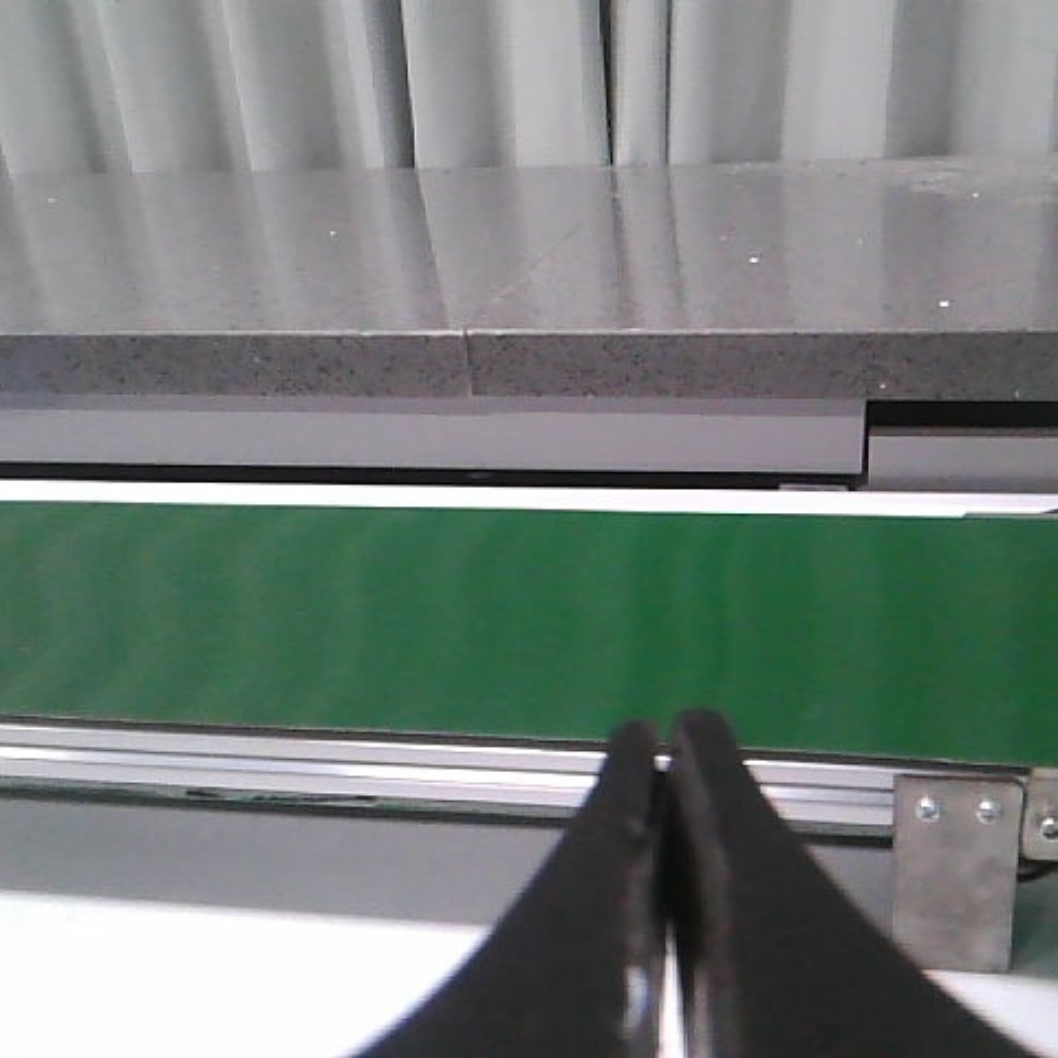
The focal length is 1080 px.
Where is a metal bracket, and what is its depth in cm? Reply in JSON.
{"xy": [957, 862], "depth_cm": 29.8}
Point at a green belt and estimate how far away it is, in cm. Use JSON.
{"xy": [580, 629], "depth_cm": 36.2}
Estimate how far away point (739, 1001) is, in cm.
6.7
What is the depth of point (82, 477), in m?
0.668
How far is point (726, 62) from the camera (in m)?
1.006
